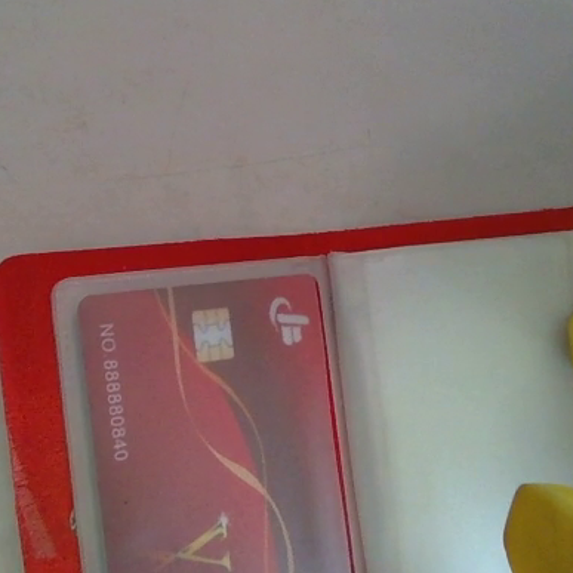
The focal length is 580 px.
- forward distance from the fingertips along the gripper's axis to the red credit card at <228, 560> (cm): 1.6
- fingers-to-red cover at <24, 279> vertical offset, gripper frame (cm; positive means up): 2.3
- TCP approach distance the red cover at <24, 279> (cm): 4.2
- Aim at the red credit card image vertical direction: down
